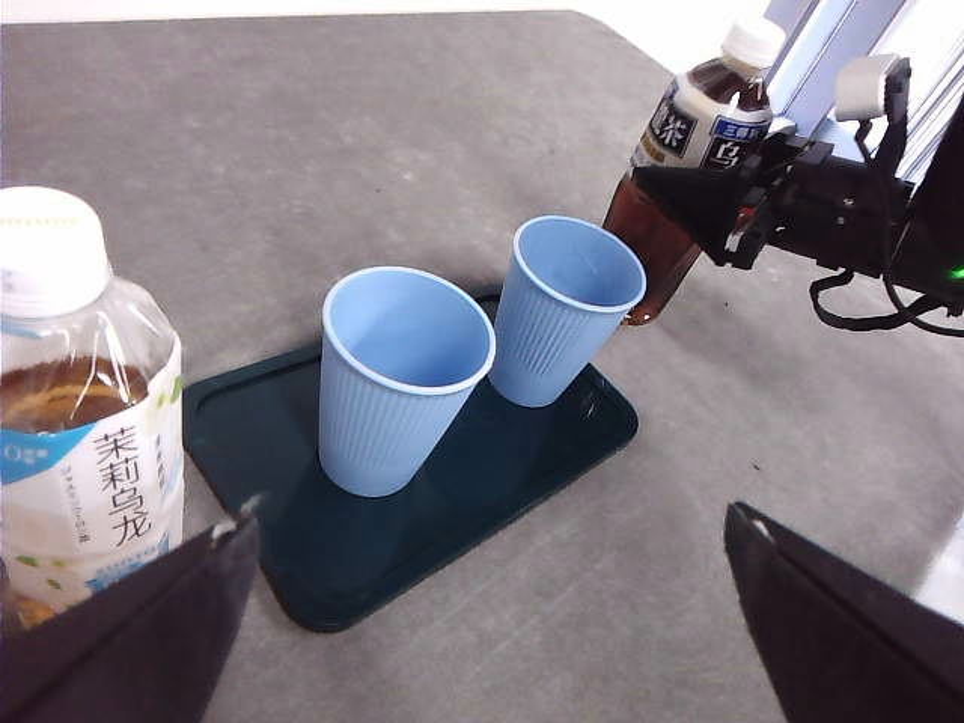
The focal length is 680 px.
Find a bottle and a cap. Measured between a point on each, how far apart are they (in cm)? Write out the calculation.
Bottle: at (711, 119), depth ≈ 42.6 cm
Cap: at (54, 270), depth ≈ 16.2 cm
Difference in the image plane ≈ 27.1 cm
Depth difference = 42.6 - 16.2 = 26.4 cm
Straight-line distance = sqrt(difference in the image plane^2 + depth difference^2) = sqrt(27.1^2 + 26.4^2) = 37.8 cm
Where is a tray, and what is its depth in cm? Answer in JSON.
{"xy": [339, 550], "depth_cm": 35.7}
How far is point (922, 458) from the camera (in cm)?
57.1
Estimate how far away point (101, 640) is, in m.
0.081
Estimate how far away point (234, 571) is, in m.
0.112
